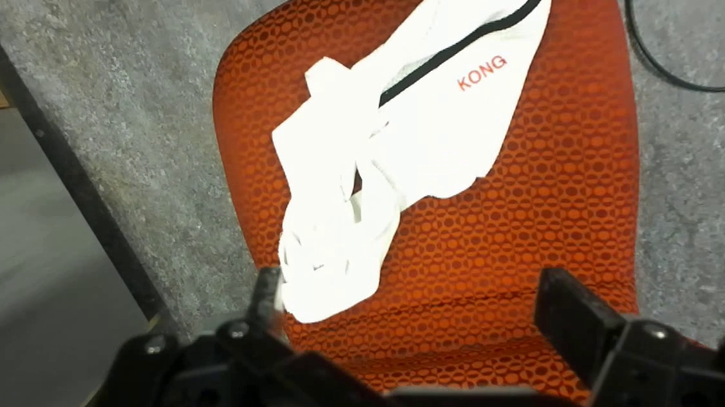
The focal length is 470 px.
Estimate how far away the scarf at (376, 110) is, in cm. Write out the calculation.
True span ~ 23.3 cm
Edge pixels: (322, 58), (462, 191)
Span in pixels = sqrt((462 - 322)**2 + (191 - 58)**2) = 193 px
Distance from the camera = focal length * true span / span in pixels = 470 * 23.3 / 193 = 56.7 cm
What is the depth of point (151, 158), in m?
1.181
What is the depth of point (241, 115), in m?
0.596
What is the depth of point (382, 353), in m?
0.655
